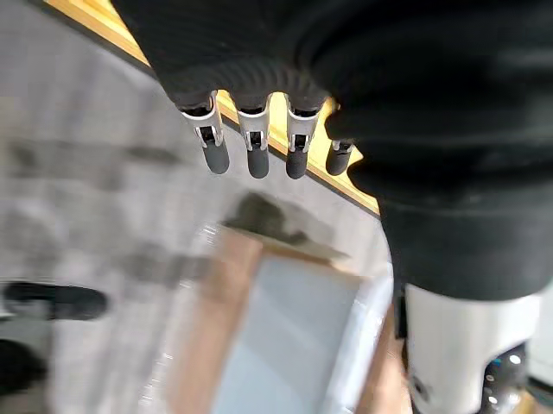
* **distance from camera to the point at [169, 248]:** 0.616 m
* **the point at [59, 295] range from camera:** 0.445 m
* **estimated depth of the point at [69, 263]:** 0.503 m
